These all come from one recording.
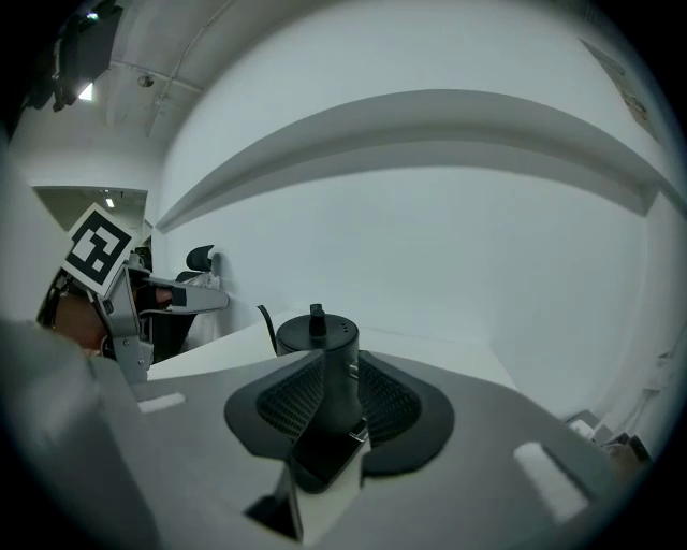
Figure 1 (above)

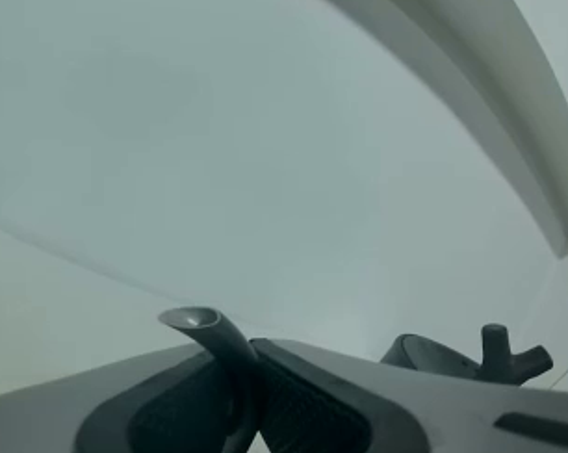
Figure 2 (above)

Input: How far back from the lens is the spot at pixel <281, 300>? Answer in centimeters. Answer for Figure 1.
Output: 73.3 centimetres
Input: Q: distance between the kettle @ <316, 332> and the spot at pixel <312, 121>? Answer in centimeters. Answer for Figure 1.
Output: 62.2 centimetres
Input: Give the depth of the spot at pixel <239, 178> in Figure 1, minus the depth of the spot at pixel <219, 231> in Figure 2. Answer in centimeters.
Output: 37.6 centimetres
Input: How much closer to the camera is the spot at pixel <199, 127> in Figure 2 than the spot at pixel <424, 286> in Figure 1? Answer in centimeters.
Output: 10.1 centimetres
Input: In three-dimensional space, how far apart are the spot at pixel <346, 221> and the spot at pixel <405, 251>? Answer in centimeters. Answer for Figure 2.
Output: 17.4 centimetres
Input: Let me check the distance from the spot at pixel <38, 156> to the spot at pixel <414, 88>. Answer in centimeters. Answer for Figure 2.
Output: 64.7 centimetres
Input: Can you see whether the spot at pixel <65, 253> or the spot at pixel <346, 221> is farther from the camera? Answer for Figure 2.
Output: The spot at pixel <346, 221>
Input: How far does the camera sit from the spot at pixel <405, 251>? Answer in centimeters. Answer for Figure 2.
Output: 58.1 centimetres
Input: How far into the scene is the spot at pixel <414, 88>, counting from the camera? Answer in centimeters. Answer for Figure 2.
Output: 48.5 centimetres
